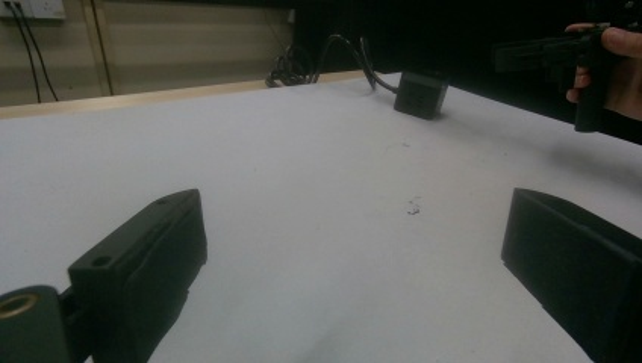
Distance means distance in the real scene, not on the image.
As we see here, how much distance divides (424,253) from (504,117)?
1.287ft

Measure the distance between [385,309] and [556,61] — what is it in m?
0.31

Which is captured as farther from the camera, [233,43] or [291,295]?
[233,43]

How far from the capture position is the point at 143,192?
9.59 inches

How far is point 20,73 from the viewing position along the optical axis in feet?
3.51

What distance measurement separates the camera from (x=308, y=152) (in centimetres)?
33.2

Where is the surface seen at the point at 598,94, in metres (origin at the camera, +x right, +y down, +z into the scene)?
(0.297, -0.094, 0.349)

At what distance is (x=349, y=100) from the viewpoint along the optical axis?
491 mm

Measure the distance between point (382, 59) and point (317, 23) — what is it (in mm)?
468

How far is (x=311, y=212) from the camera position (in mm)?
250

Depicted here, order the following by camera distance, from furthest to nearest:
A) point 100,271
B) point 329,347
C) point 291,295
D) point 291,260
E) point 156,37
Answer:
point 156,37, point 291,260, point 291,295, point 329,347, point 100,271

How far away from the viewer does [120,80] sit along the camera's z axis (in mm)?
1309

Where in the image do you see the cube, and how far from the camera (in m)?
(420, 94), 0.451 m

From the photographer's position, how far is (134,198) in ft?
0.78

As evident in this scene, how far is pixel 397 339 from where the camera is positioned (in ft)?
0.55

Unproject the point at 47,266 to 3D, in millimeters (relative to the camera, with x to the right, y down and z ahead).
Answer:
(-150, 47, 178)

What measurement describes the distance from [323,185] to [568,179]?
278 millimetres

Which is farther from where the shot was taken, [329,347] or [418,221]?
[418,221]
